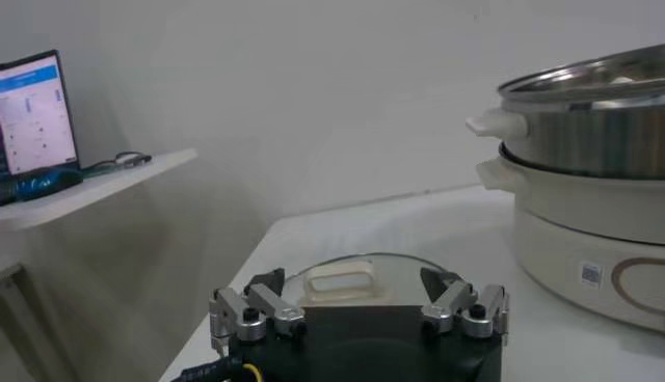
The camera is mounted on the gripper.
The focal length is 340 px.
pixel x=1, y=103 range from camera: 28.3 inches
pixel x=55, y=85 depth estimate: 27.0 inches
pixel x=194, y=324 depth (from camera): 36.7 inches
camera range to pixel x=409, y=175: 28.8 inches
